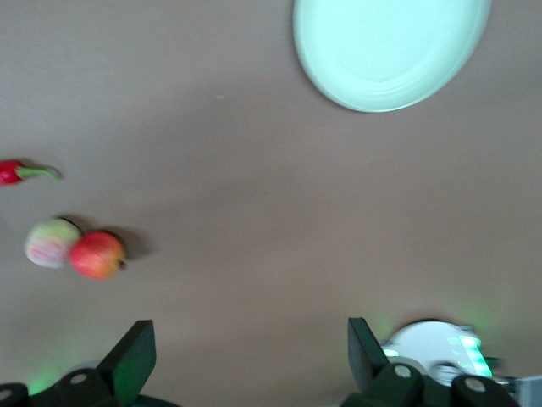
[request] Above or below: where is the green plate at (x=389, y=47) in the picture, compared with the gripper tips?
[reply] Above
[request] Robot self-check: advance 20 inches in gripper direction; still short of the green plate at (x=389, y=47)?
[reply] No
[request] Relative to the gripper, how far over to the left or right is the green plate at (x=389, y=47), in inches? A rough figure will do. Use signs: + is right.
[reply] 7
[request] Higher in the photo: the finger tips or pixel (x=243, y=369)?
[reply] The finger tips
